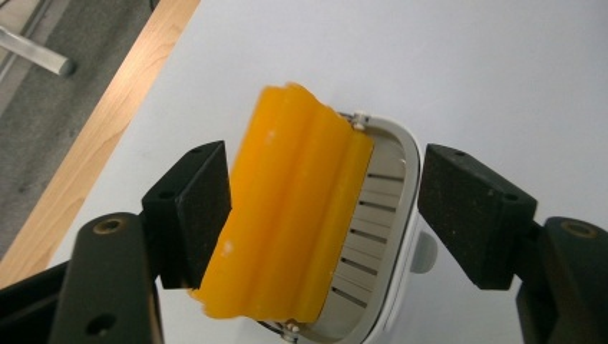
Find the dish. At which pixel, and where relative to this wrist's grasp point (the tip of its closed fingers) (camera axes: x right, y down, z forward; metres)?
(383,237), offset (0.033, 0.033, 0.055)

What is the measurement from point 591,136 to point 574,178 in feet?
0.099

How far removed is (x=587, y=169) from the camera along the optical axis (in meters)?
0.194

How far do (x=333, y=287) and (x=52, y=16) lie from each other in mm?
1496

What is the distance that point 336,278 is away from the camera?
17.1cm

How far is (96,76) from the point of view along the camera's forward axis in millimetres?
1050

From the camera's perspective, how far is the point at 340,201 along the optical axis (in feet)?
0.564

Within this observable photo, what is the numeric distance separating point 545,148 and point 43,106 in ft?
4.516

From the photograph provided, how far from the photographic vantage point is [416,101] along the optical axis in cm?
22.2

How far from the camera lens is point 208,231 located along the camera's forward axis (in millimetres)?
90

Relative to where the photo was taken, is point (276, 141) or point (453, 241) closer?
point (453, 241)

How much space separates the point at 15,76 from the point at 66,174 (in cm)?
122.1

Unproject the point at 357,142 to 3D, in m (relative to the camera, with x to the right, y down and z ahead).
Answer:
(0.030, -0.017, 0.175)

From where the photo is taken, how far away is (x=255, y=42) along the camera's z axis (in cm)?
25.9

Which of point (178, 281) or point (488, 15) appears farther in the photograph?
point (488, 15)

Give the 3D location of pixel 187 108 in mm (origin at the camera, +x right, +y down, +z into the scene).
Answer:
(-97, -53, 257)

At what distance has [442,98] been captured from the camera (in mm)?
219

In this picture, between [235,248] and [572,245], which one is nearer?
[572,245]
